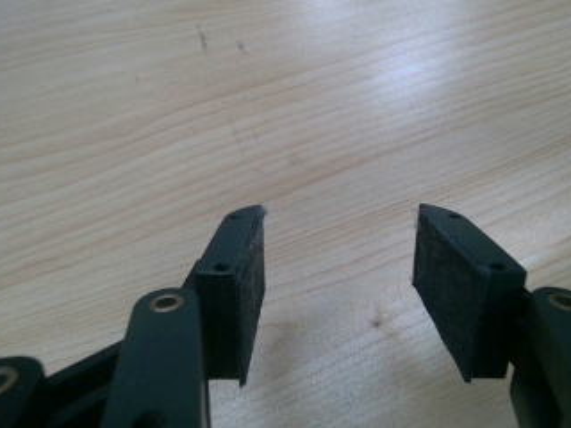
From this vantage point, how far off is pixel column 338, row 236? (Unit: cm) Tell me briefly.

Measured from the camera, pixel column 338, row 236 is 15.2 centimetres away.

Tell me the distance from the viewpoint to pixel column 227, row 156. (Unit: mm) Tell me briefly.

The range from the camera to pixel column 227, row 156 is 184 millimetres.

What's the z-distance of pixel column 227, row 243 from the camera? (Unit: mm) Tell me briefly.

The distance between the lens and pixel column 227, row 243 is 84 millimetres.

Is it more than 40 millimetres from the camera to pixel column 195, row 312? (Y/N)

Y.

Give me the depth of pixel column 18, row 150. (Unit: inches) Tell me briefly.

The depth of pixel column 18, row 150 is 7.9 inches.

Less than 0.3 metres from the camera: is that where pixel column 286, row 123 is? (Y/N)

Y.

